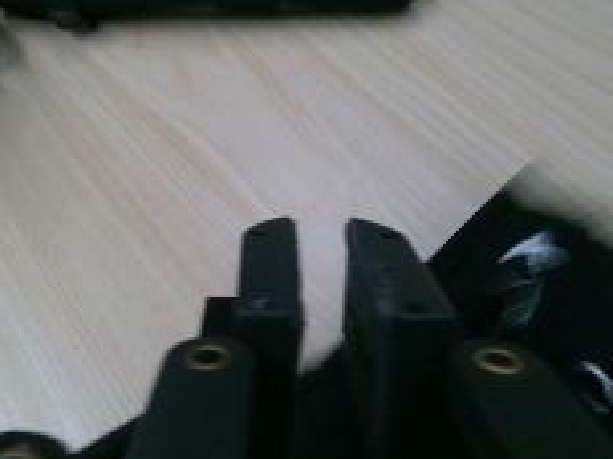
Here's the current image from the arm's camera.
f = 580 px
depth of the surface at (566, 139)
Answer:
~207 millimetres
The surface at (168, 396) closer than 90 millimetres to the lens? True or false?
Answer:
True
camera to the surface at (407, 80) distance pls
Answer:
~224 millimetres
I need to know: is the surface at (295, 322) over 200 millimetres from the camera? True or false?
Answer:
False
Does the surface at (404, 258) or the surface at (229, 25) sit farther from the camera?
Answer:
The surface at (229, 25)
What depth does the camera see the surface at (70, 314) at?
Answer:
~180 millimetres
